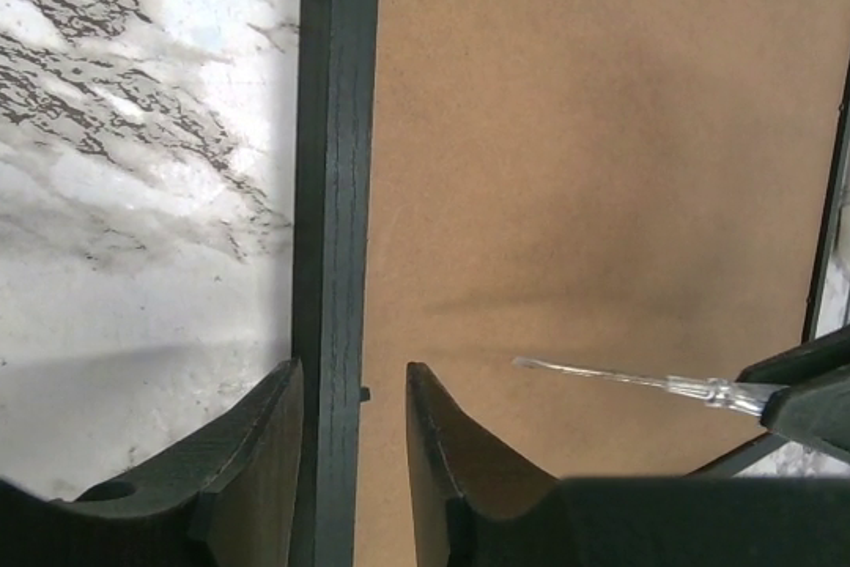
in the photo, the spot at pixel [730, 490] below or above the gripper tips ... Below
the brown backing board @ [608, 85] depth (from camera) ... 0.243 meters
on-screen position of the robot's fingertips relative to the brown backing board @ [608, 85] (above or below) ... Below
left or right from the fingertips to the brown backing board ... Right
